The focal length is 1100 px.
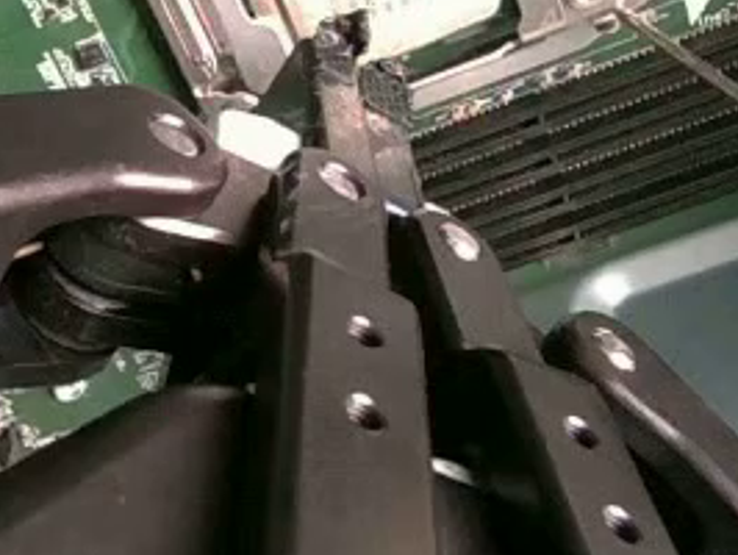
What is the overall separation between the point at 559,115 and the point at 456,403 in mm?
131

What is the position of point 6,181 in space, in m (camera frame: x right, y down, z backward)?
(-0.031, -0.008, -0.091)

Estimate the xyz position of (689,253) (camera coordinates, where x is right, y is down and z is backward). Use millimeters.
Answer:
(70, -6, -250)

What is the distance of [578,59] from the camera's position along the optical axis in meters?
0.220

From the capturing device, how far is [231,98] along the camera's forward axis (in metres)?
0.210

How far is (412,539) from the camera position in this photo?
0.256 ft

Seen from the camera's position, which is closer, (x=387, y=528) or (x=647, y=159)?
(x=387, y=528)

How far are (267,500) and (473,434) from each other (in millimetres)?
30

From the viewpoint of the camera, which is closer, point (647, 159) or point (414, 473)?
point (414, 473)

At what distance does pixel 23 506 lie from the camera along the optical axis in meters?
0.072

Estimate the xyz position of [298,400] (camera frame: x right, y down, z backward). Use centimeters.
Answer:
(-0.6, 0.9, -8.5)

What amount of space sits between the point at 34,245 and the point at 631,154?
6.16 inches

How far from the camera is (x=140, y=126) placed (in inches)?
4.28

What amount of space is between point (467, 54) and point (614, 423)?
0.409 ft

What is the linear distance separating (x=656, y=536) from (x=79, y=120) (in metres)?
0.063

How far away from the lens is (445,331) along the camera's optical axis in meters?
0.111

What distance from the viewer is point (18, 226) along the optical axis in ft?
0.308

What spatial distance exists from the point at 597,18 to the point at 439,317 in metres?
0.120

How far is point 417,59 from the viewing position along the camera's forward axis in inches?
8.47

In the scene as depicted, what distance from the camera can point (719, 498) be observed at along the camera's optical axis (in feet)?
0.356
